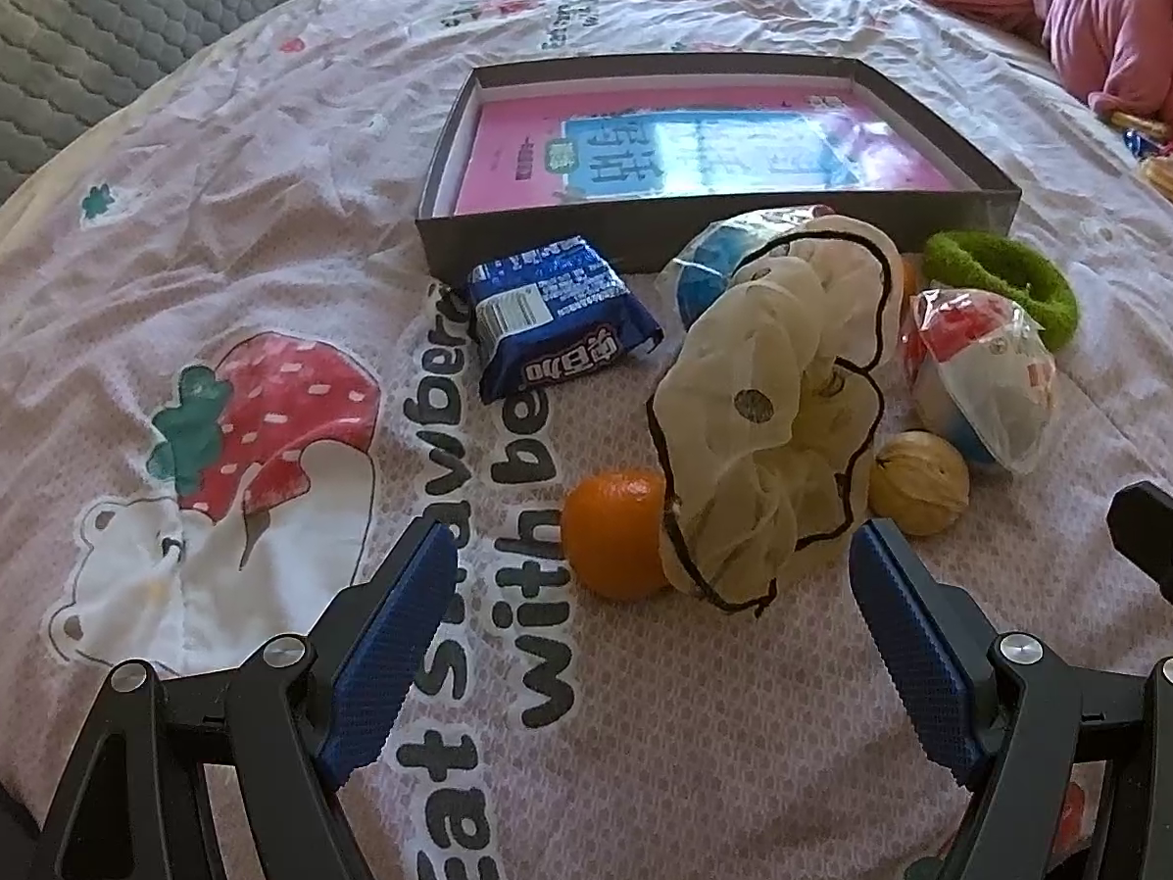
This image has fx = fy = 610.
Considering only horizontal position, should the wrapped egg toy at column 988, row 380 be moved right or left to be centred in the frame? left
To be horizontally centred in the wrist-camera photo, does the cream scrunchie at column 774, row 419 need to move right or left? left
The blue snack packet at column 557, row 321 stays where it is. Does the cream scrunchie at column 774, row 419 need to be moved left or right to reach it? left
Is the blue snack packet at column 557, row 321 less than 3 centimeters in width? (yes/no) no
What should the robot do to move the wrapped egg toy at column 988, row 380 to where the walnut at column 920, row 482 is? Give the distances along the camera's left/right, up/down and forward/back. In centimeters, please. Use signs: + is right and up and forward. (-2.3, -3.1, +0.0)
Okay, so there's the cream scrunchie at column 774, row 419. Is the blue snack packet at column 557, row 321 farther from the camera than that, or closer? farther
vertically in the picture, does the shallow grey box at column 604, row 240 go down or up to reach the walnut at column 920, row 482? down
